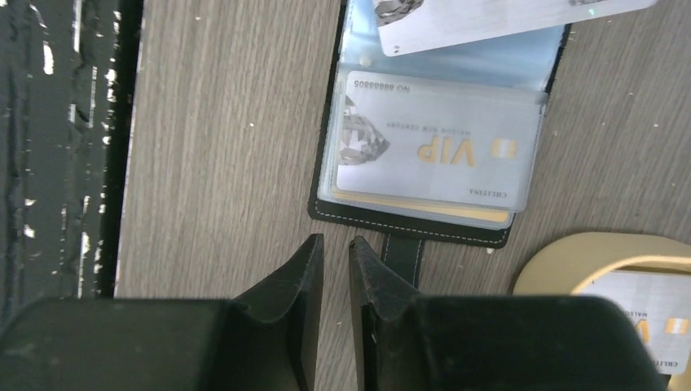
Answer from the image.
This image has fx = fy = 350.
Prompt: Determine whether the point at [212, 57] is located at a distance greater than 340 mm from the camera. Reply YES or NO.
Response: NO.

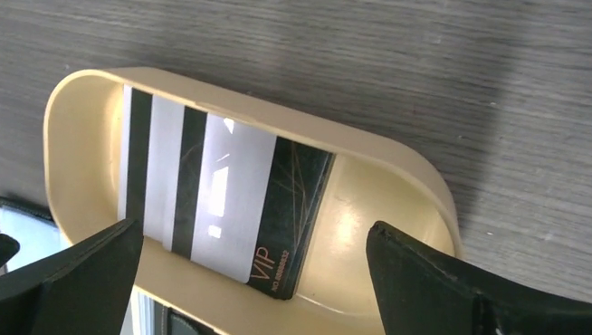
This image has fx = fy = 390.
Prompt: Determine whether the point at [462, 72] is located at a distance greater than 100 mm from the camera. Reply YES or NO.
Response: YES.

